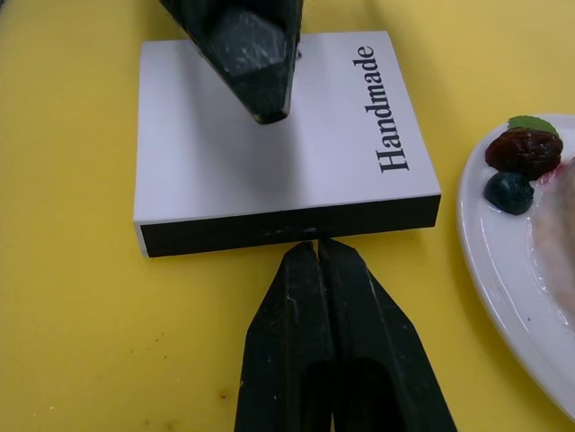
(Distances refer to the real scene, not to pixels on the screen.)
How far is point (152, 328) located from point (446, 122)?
0.424 ft

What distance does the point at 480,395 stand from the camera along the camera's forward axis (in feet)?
0.312

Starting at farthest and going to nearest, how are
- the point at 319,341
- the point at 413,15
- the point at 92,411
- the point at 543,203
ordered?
the point at 413,15 > the point at 543,203 > the point at 92,411 > the point at 319,341

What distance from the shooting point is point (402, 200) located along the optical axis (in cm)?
9.4

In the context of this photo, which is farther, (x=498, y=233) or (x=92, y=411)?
(x=498, y=233)

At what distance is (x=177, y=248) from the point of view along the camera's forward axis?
94 mm

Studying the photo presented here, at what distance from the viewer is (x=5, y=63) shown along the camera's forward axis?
0.416 feet

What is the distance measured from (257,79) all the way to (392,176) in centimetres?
4.9

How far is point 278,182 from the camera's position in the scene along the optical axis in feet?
0.306

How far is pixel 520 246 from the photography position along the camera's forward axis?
0.343 ft

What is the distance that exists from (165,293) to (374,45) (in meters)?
0.104

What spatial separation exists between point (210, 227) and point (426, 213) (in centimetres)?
5.9

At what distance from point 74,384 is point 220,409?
0.037 metres

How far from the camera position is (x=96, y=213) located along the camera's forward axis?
0.348ft

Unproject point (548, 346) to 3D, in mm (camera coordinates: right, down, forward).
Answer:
(70, 36, 94)

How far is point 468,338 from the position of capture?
10.1cm

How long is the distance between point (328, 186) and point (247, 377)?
0.052 m

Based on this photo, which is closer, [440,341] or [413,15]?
[440,341]

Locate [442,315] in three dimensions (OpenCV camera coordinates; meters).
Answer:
(0.045, 0.030, 0.103)

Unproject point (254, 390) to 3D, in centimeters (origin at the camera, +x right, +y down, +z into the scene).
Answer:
(-0.6, 2.8, 5.7)

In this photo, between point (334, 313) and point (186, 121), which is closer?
point (334, 313)

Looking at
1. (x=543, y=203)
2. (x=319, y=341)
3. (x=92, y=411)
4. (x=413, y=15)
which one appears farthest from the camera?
(x=413, y=15)

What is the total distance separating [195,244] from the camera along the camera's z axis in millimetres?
93
